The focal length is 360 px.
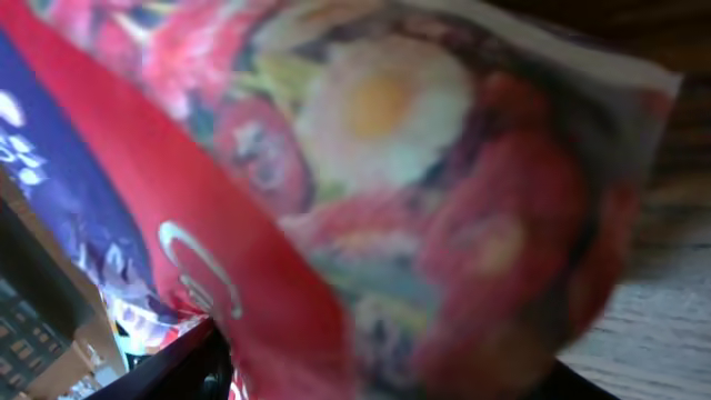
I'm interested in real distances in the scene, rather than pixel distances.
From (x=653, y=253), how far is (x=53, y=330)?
58.9 centimetres

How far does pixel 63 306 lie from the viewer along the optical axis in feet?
1.486

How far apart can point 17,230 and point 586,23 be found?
55.5 cm

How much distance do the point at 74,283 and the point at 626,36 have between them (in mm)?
587

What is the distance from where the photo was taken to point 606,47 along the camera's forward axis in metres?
0.062

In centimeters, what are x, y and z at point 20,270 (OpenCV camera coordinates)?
(-38.4, 8.3, 41.4)

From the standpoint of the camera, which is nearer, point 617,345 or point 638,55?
point 638,55

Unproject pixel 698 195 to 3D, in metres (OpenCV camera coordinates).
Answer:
(0.066, -0.001, 0.068)

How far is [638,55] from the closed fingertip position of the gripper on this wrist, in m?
0.084

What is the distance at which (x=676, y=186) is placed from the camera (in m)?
0.069

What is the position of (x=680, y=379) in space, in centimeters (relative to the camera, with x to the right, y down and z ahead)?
(8.3, 4.6, 9.0)

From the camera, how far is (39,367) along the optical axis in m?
0.433

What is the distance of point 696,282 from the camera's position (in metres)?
0.076

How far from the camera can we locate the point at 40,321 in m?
0.430

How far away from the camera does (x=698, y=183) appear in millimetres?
67

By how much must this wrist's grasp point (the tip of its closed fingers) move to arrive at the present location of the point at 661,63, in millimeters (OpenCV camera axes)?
(53, -58, -34)

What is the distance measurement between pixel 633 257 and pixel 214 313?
95mm

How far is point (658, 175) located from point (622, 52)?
2.6 cm

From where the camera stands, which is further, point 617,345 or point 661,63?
point 617,345

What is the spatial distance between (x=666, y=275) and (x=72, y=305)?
592 millimetres

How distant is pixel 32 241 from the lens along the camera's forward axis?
42.6 centimetres

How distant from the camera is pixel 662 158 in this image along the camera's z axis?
0.068 m
